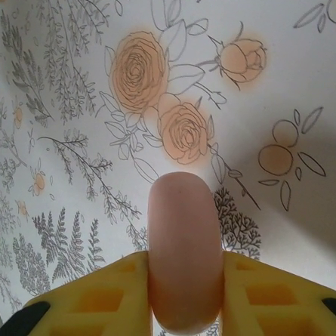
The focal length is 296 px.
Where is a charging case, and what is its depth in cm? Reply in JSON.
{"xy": [185, 253], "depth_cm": 7.7}
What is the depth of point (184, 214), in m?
0.08
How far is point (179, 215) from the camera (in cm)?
8.1
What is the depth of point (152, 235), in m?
0.08
